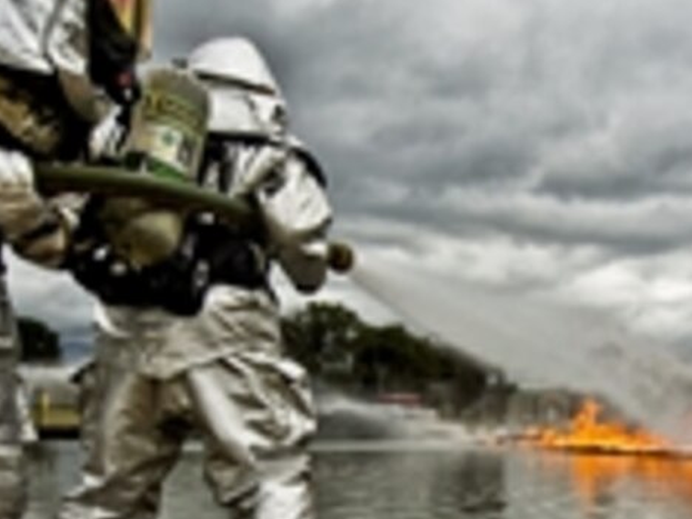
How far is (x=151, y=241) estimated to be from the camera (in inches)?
160

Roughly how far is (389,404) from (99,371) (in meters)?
26.0

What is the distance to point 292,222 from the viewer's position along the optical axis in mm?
4126

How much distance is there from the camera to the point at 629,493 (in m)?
11.0

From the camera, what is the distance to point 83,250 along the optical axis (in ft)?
13.5

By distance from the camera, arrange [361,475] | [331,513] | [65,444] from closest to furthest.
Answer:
[331,513], [361,475], [65,444]

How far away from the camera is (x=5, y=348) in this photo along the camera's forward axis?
3773 millimetres

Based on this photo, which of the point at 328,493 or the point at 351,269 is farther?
the point at 328,493

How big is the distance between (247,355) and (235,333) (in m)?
0.10

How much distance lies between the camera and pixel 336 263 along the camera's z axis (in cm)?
429

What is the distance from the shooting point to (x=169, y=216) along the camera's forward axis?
13.4ft

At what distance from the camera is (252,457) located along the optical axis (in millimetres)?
4114

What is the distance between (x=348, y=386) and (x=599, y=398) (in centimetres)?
918

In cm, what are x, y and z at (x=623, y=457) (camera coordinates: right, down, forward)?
(425, 305, 1744)

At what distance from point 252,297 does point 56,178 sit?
1032 millimetres

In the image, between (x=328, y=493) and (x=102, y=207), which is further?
(x=328, y=493)

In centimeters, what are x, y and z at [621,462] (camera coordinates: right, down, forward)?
(394, 291, 1626)

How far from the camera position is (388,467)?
14039mm

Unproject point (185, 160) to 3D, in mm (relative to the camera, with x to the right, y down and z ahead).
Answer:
(-570, -349, 4017)

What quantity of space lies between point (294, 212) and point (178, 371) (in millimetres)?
722

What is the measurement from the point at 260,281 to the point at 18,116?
1140 millimetres

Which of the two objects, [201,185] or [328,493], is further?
[328,493]

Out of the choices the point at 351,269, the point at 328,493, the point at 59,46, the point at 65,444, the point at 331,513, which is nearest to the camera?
the point at 59,46
